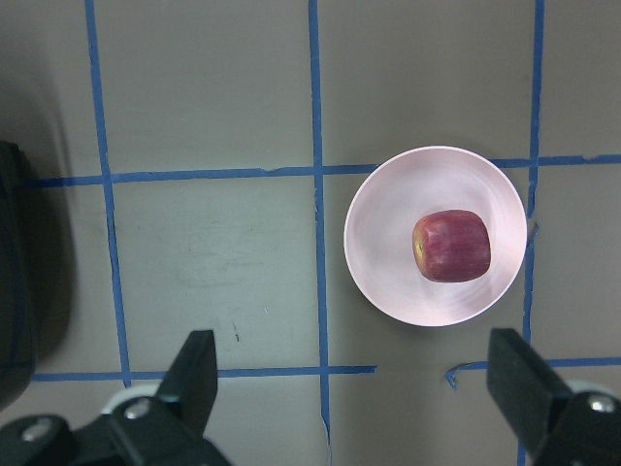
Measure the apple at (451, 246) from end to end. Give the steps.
Real span: about 7.5 cm
Edge pixels: (412, 246), (489, 246)
Apparent span = 489 - 412 = 77 px
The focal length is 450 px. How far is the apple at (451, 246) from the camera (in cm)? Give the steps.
Distance = focal length * real span / apparent span = 450 * 7.5 / 77 = 43.8 cm
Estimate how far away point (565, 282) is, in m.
0.520
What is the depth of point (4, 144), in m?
0.478
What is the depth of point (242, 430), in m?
0.552
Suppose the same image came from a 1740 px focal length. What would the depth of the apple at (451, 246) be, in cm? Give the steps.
Distance = focal length * real span / apparent span = 1740 * 7.5 / 77 = 169.5 cm
